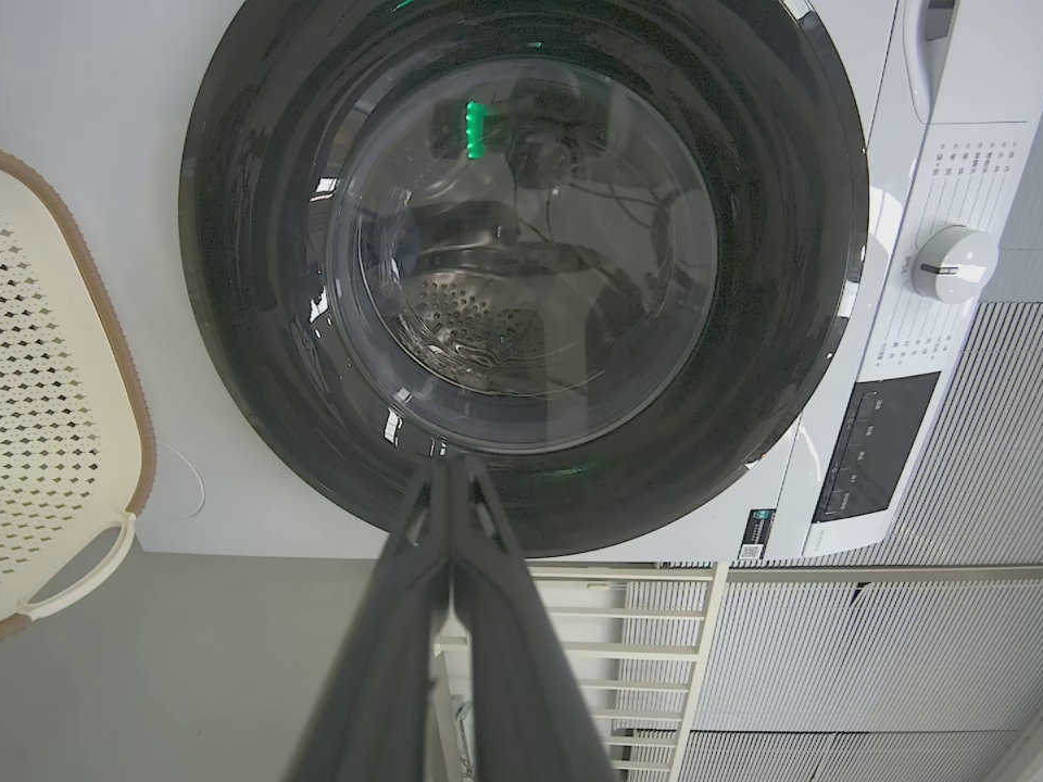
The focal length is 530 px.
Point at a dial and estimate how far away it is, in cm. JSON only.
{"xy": [956, 262], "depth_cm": 32.8}
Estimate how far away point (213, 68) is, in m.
0.310
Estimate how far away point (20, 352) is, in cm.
40.7
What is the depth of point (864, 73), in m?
0.300
